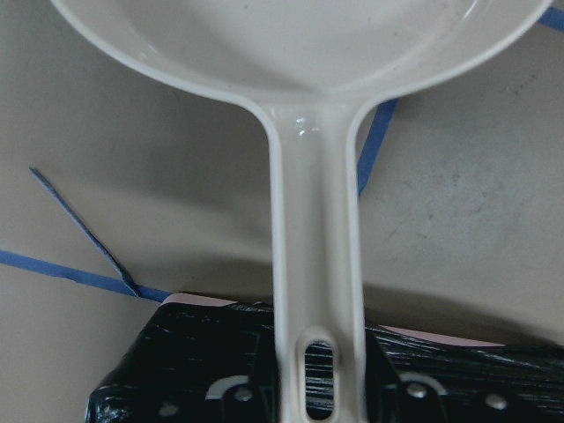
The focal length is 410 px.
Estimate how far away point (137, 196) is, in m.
0.258
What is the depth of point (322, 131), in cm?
14.3
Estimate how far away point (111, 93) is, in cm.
23.9
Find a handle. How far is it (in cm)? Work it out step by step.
Pixel: (318, 281)
Endpoints: (273, 266), (358, 262)
Apparent size = √((358 − 273)² + (266 − 262)²) = 85 px
Real size ≈ 3.0 cm
Distance = focal length × real size ÷ apparent size = 410 × 3.0 ÷ 85 = 14.5 cm
